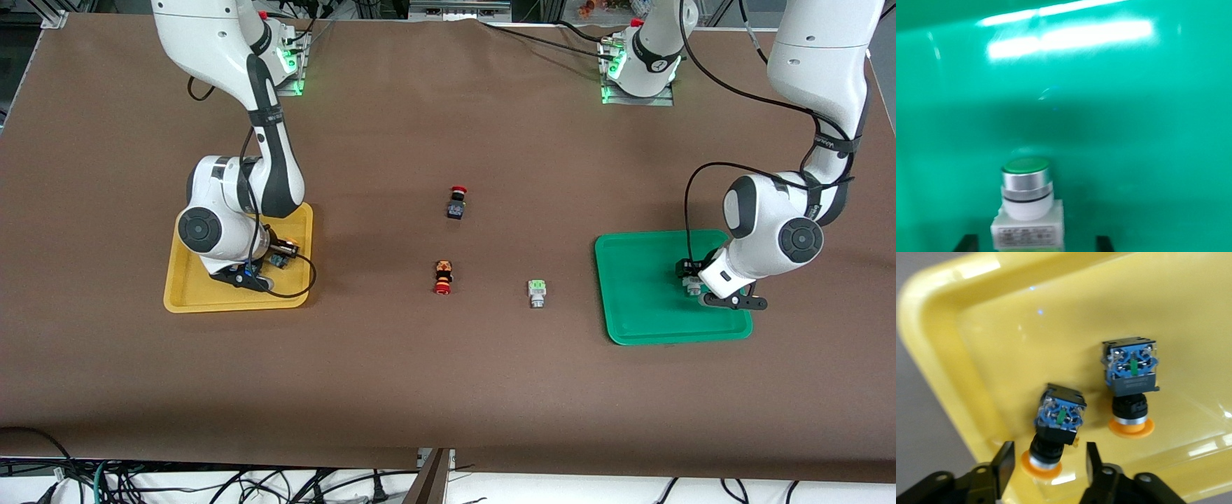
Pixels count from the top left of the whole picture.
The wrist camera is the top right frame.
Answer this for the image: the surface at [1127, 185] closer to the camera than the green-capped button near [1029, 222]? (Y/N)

N

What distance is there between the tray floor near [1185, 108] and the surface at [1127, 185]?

Estimated: 2.1 in.

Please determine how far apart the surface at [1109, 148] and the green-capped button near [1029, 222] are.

It comes to 2.4 in.

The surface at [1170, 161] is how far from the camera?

Its depth is about 6.6 in.

